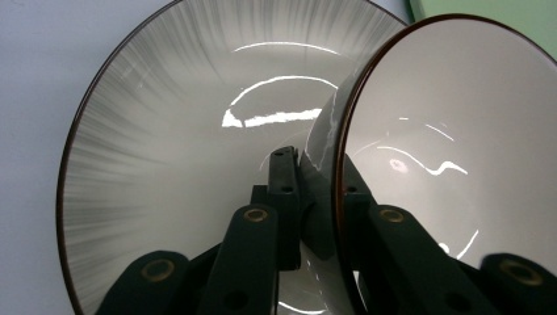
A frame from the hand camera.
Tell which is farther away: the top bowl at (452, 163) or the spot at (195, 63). It would be the top bowl at (452, 163).
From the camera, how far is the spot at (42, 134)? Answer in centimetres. Roughly 10.8 centimetres.
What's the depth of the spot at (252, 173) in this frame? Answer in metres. It's 0.130 metres away.
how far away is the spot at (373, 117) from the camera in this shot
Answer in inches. Somewhere near 5.4 inches.
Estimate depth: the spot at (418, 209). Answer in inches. 5.8 inches.
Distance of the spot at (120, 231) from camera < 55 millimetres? Nope
